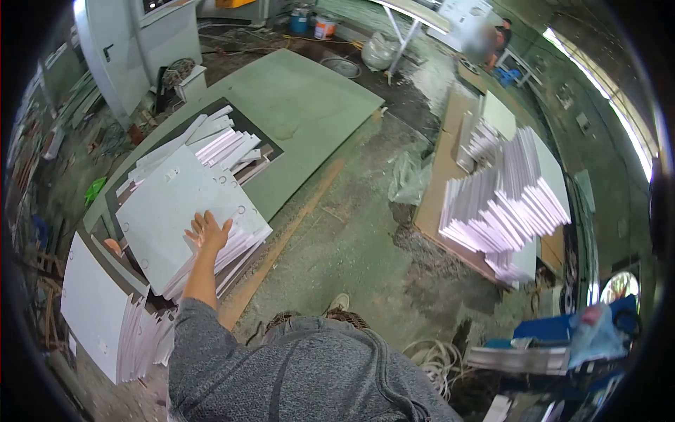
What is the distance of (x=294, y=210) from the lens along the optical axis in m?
1.301

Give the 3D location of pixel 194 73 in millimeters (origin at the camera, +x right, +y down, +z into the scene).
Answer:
(-1121, -1062, 1194)

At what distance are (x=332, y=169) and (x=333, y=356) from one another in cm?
133.1

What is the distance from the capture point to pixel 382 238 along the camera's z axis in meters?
1.358

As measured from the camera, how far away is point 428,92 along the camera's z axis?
214.4 centimetres

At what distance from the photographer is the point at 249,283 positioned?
1.082 meters

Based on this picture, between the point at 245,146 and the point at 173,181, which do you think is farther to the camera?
the point at 245,146

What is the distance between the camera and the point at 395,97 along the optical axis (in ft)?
6.511

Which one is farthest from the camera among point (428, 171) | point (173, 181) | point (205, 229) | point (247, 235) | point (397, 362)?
point (428, 171)

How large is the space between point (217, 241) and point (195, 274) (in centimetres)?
12.2

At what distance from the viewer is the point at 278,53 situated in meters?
1.380

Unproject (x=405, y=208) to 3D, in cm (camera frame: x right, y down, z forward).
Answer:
(49.2, 0.7, 149.1)

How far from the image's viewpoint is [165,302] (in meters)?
0.526

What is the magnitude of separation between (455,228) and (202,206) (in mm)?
1280

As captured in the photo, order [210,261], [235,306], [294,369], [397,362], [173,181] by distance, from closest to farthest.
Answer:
[294,369], [397,362], [210,261], [173,181], [235,306]

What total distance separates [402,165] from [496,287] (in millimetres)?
1312

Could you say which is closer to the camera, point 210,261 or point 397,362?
point 397,362

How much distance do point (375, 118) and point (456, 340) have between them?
178.4cm

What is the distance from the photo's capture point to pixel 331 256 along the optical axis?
1248 millimetres

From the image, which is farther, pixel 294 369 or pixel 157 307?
pixel 157 307

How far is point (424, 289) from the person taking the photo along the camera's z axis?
1.258 meters

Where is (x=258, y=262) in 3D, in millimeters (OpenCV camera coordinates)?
(-434, 307, 1126)

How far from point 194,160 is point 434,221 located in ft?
4.337
